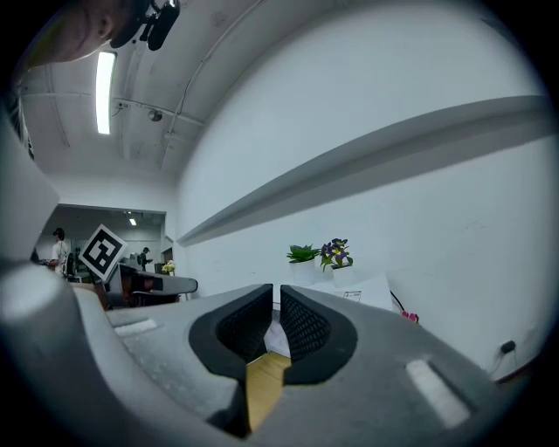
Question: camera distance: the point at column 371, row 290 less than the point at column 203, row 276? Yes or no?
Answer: yes

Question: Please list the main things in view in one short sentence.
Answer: In view are gripper jaws, two potted plants, a ceiling light, a square marker, a wall outlet with a plug, and people in the background.

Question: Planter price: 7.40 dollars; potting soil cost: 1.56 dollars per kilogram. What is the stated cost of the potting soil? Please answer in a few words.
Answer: 1.56 dollars per kilogram

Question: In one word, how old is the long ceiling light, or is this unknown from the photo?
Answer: Unknown

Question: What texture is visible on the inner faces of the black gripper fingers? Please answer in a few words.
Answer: A fine grid-like texture

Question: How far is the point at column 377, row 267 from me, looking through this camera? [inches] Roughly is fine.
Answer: 18in

